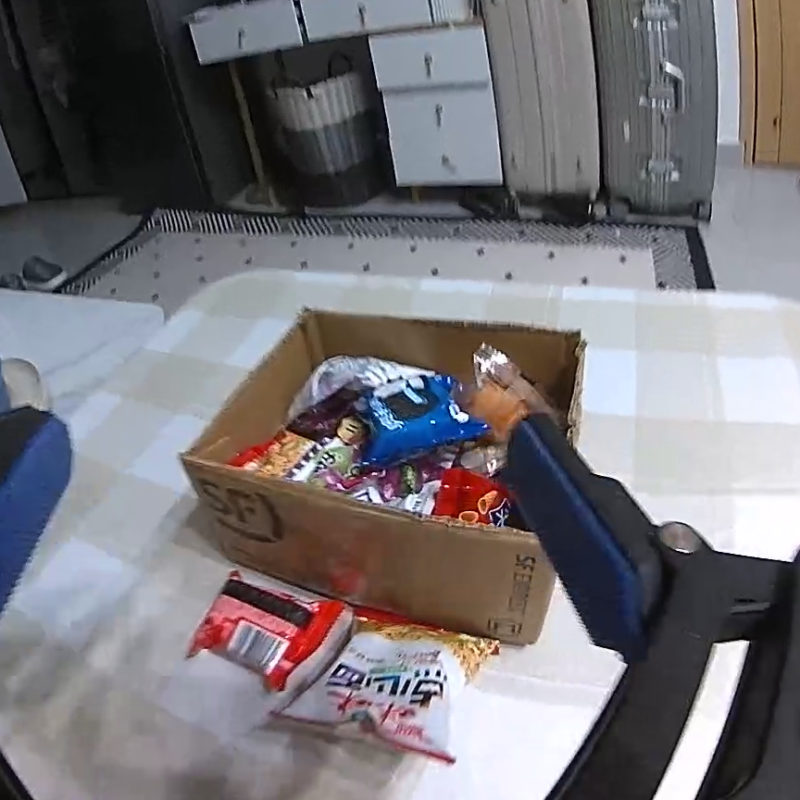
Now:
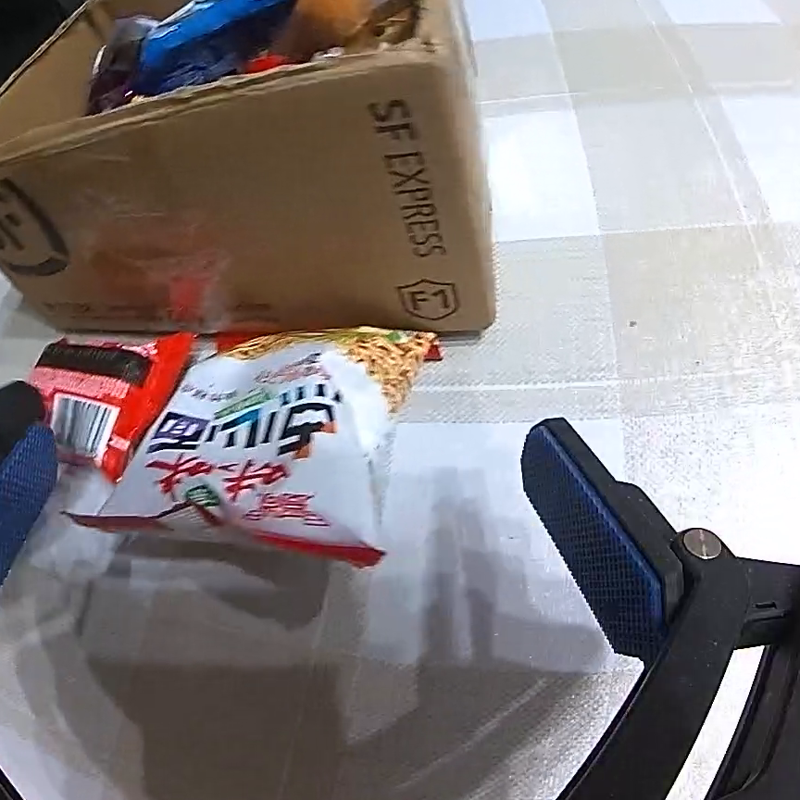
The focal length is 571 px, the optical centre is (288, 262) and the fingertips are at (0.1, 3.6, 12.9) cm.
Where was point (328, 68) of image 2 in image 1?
[503, 534]
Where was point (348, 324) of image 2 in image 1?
[452, 630]
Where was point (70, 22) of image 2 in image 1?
[284, 317]
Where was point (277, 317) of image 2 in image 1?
[406, 612]
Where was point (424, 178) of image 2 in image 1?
[529, 585]
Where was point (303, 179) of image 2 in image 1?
[463, 568]
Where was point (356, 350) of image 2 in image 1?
[457, 650]
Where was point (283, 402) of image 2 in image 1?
[415, 675]
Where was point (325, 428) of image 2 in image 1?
[438, 694]
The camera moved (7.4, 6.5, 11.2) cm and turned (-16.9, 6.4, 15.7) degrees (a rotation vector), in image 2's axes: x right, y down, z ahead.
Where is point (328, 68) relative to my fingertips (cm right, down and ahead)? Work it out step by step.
Match in image 1: (503, 534)
Lens distortion: too large to triangulate
Depth ≈ 11.9 cm
Right of the camera ≈ 0.9 cm
Down from the camera ≈ -4.2 cm
Offset = (right, down, depth) − fingertips = (0.9, -4.2, 11.9) − (0.1, 3.6, 12.9) = (0.8, -7.8, -1.0) cm
Between the fingers? no
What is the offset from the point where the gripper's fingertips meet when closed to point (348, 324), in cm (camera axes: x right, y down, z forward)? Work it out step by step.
Match in image 1: (452, 630)
Lens distortion: too large to triangulate
Depth ≈ 19.0 cm
Right of the camera = (x − centre x) × depth / focal length = (348 − 288) × 19.0 / 571 = 2.0 cm
Down from the camera = (y − centre y) × depth / focal length = (324 − 262) × 19.0 / 571 = 2.1 cm
Offset = (right, down, depth) − fingertips = (2.0, 2.1, 19.0) − (0.1, 3.6, 12.9) = (1.9, -1.5, 6.1) cm
Between the fingers? no
